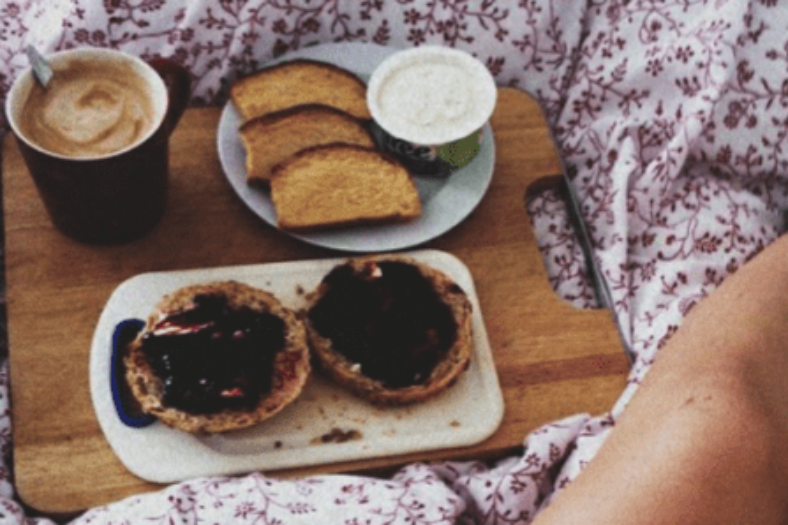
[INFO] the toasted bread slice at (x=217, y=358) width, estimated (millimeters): 99
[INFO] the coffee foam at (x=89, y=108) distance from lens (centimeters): 89.4
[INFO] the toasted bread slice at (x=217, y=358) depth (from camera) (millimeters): 883
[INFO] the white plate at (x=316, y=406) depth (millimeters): 908
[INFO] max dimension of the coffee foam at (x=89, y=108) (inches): 3.0
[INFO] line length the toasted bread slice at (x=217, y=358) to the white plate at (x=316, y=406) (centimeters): 6.3
